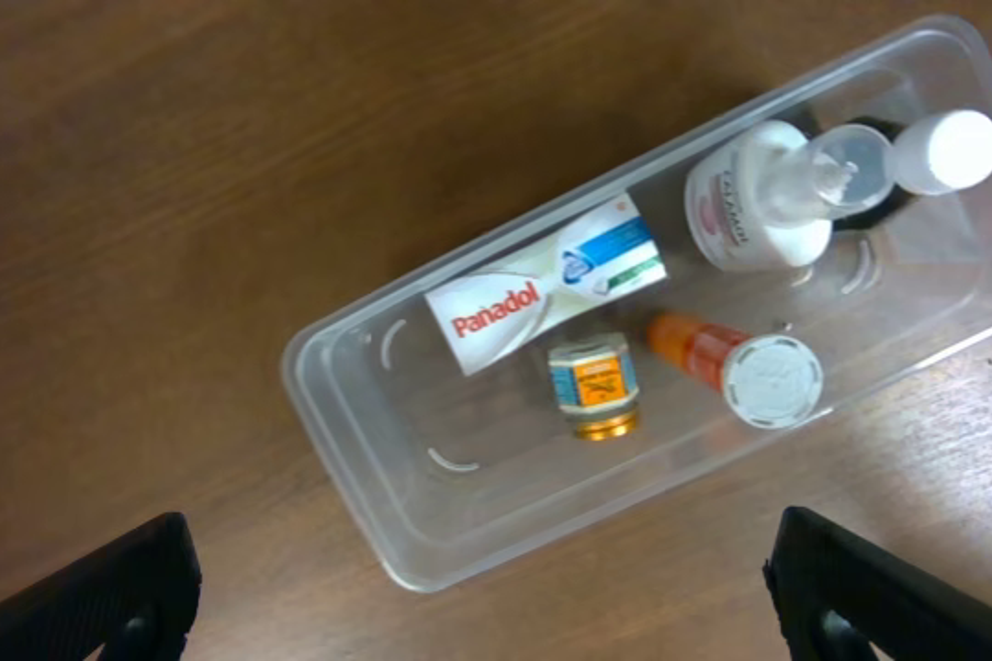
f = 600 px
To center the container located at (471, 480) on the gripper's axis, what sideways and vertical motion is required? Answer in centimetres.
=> Left by 1.1 cm, down by 17.1 cm
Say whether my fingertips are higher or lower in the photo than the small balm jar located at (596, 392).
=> Lower
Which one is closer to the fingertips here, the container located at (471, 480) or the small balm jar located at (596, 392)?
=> The small balm jar
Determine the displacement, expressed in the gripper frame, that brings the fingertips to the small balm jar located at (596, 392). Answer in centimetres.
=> Right by 5.6 cm, down by 9.4 cm, forward by 19.7 cm
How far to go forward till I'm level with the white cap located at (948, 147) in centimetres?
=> About 16.2 cm
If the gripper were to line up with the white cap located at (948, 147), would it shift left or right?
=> Right
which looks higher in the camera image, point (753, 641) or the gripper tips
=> The gripper tips
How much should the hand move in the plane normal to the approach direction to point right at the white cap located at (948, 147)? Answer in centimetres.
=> Right by 17.5 cm, up by 3.6 cm
